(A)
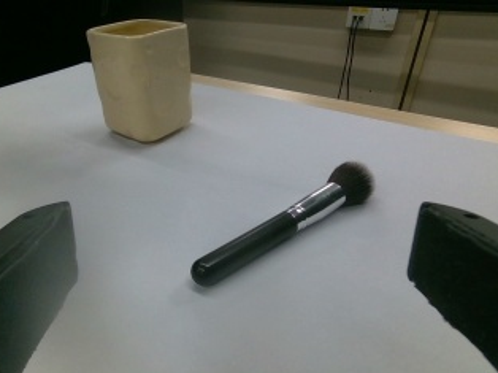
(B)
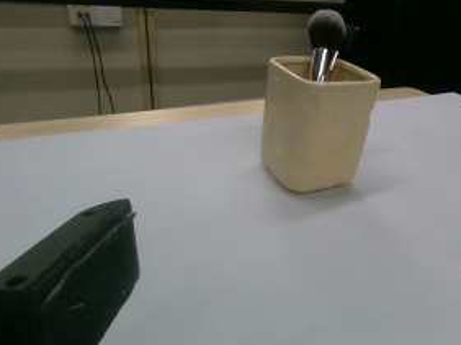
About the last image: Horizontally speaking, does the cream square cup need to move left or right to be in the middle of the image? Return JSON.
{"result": "left"}
